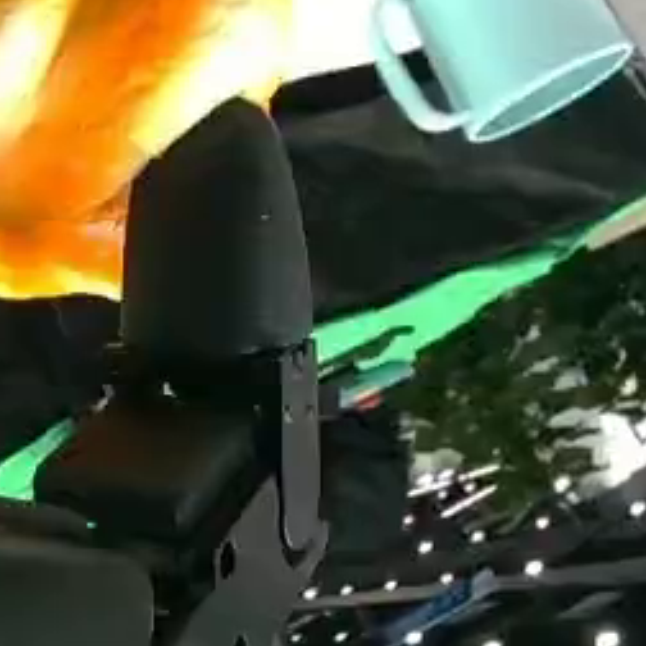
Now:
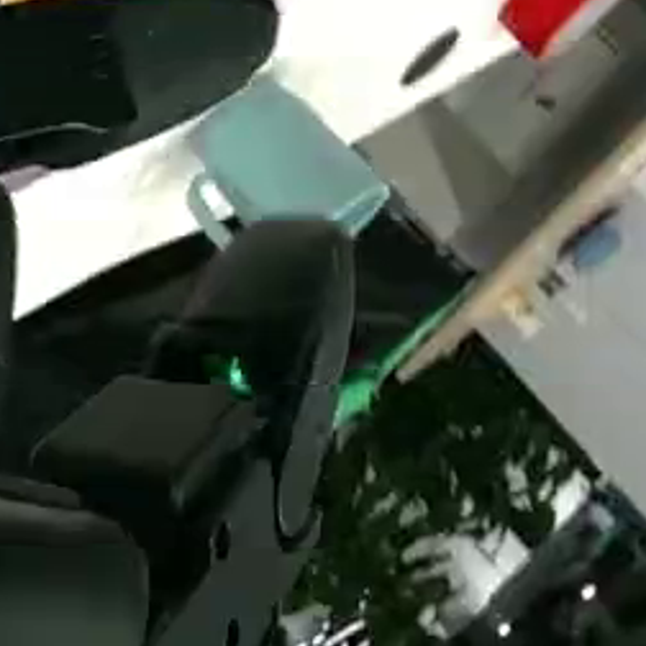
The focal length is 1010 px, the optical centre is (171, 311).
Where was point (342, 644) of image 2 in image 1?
[467, 484]
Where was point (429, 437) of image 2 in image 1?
[606, 307]
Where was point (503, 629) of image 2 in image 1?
[637, 508]
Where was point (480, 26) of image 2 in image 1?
out of view
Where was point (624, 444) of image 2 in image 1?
out of view
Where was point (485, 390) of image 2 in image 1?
out of view
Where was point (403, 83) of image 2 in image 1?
out of view
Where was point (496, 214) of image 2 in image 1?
out of view
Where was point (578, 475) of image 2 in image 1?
out of view
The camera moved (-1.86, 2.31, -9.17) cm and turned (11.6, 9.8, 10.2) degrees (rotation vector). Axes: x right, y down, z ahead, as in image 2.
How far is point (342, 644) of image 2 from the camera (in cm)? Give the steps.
Match in image 1: (467, 484)
Lens distortion: small
With the camera's turn undone = (467, 484) rotated by (-11.6, -9.8, -10.2) degrees = (342, 651)
Shift in y = 651 − 644 = 7 px, too small to triangulate
Estimated depth ≈ 462.8 cm
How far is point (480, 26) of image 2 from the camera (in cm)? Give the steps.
Match in image 1: out of view, so can't triangulate
Estimated depth ≈ 78.1 cm
